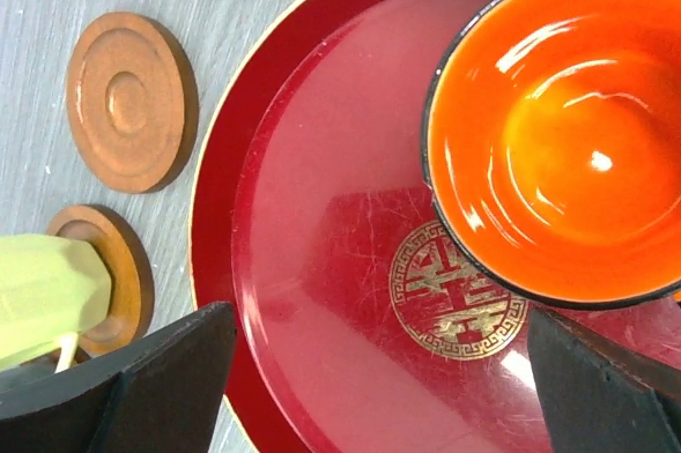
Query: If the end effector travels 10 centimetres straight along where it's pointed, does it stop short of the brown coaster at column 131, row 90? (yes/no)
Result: Yes.
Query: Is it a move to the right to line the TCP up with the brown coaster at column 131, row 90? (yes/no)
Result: No.
